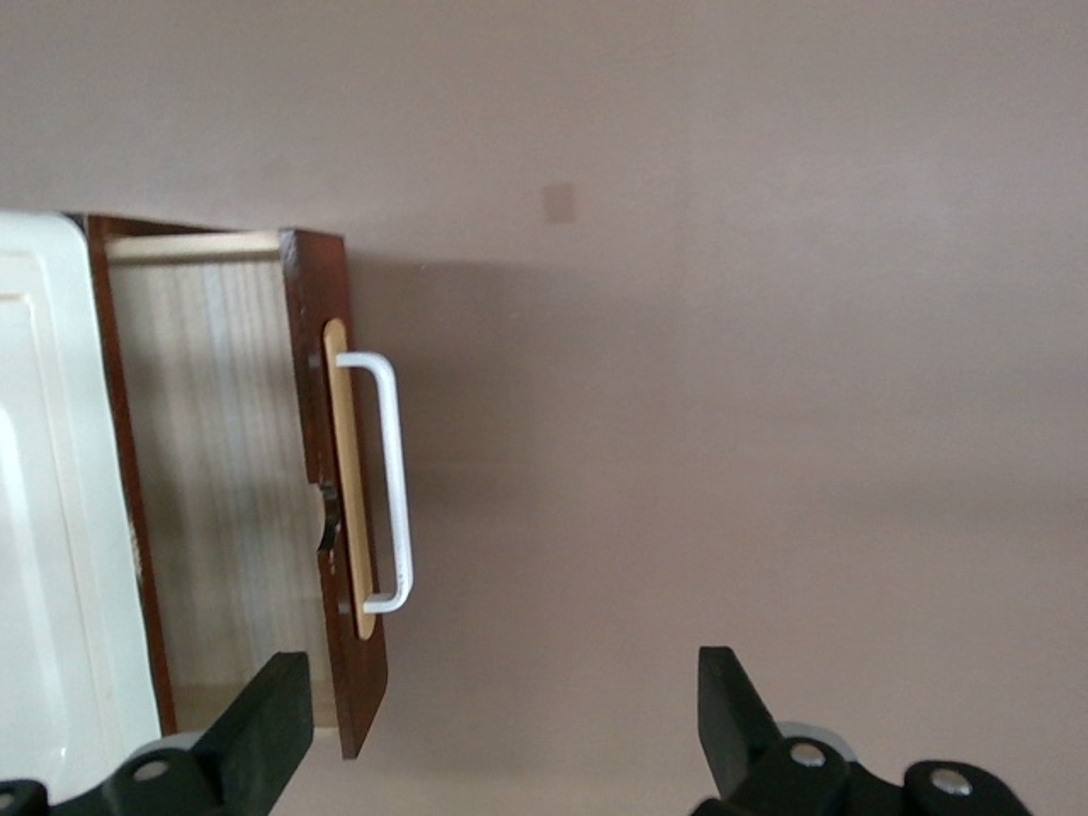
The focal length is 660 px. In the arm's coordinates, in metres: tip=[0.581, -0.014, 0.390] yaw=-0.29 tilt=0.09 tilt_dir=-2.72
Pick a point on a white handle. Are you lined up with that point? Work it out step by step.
White handle: at (383, 602)
Spot straight below the gripper: (563, 376)
Error right in the picture ≈ -0.114 m
Error up in the picture ≈ -0.128 m
Picture right, in the arm's axes = (cos(yaw), sin(yaw)) = (cos(-0.29), sin(-0.29)) = (0.958, -0.286)
Picture up, in the arm's axes = (-sin(yaw), cos(yaw)) = (0.286, 0.958)
Move = error right * picture right + error up * picture up = -0.114 * (0.958, -0.286) + (-0.128) * (0.286, 0.958) = (-0.146, -0.090) m
Goal = tip + move = (0.581, -0.014) + (-0.146, -0.090) = (0.435, -0.104) m
Distance to move = sqrt((-0.146)^2 + (-0.090)^2) = 0.172 m
Lined up (within 0.02 m)? 0.172 >= 0.02, so no
